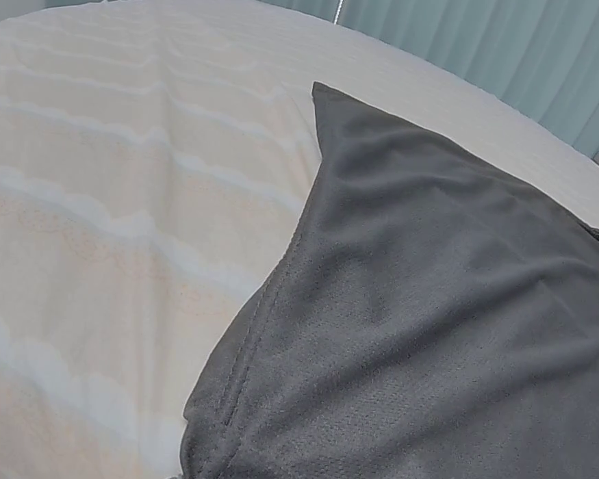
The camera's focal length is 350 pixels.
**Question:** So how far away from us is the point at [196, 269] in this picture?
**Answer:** 146 mm, roughly.

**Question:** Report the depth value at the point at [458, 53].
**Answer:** About 1466 mm from the camera.

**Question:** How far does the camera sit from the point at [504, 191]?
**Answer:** About 345 mm from the camera.

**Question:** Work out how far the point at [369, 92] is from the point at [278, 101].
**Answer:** 214 mm

